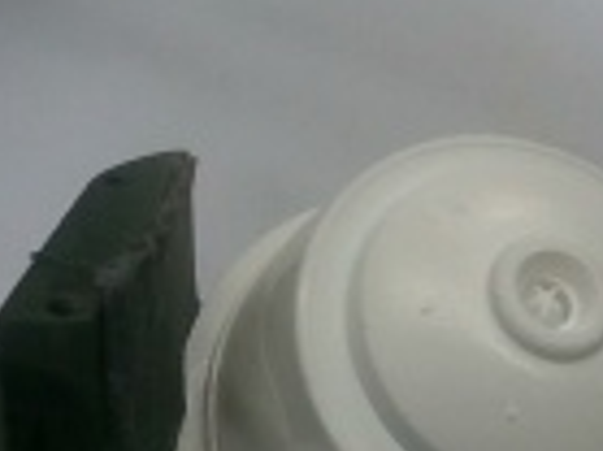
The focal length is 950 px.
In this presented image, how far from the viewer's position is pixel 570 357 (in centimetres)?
7.4

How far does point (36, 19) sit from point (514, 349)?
0.111 meters

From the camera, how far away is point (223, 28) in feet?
0.509

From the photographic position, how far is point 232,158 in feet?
0.473

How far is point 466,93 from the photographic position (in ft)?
0.492

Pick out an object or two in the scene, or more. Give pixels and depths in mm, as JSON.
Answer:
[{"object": "white capsule", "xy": [466, 383], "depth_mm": 72}]

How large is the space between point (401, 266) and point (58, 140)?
0.276 feet

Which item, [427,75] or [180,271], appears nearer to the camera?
[180,271]

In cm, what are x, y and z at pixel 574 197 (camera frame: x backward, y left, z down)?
(-8.2, -2.4, -0.3)

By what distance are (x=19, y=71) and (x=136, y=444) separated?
9.0 centimetres

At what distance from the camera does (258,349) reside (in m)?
0.081

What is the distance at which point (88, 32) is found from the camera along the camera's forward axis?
0.154m

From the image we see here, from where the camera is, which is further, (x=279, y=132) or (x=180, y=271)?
(x=279, y=132)

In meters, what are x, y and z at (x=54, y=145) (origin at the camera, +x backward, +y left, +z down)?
(-0.145, 0.038, -0.012)

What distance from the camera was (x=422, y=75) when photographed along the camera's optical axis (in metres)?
0.152

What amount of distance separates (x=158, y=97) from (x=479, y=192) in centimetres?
8.0

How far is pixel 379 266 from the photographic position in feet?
0.249
